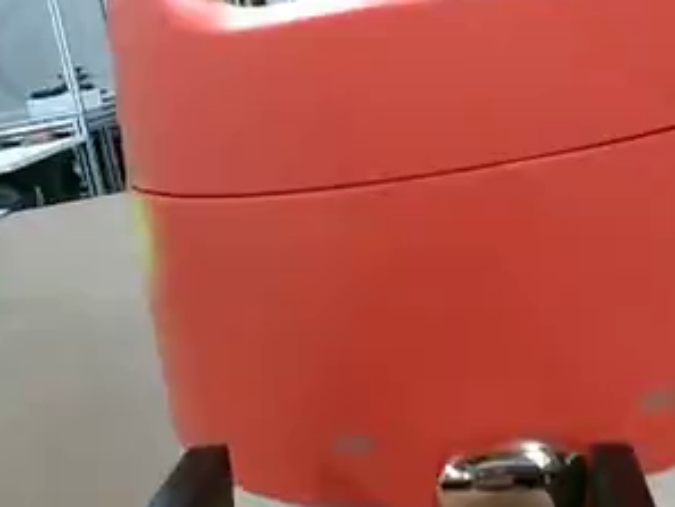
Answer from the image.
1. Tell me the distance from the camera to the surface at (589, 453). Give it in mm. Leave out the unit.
159
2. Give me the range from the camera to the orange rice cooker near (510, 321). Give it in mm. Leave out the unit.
152
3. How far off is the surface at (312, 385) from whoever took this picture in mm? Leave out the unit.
168
